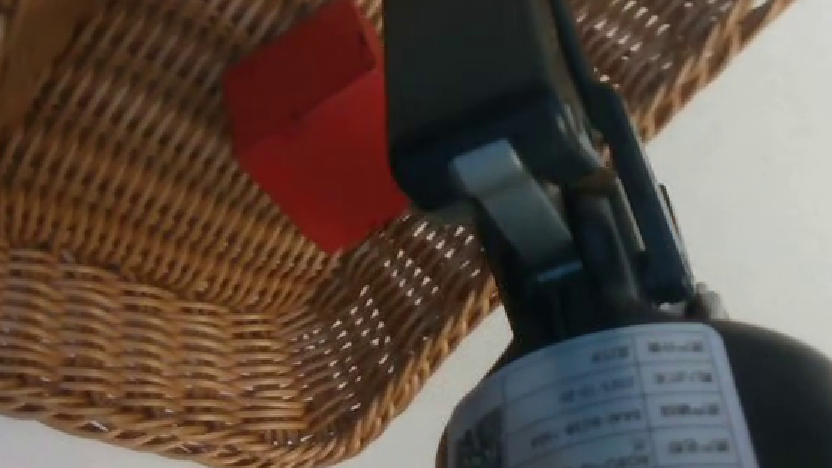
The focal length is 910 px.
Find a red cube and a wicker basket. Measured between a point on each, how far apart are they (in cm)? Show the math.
Red cube: at (305, 123), depth: about 26.1 cm
Wicker basket: at (131, 281), depth: about 34.0 cm
Offset in the image plane: about 9.3 cm
Depth offset = 34.0 - 26.1 = 7.9 cm
Straight-line distance = sqrt(offset in the image plane^2 + depth offset^2) = sqrt(9.3^2 + 7.9^2) = 12.2 cm
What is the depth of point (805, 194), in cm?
43.4
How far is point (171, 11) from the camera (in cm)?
28.3
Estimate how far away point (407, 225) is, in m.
0.347
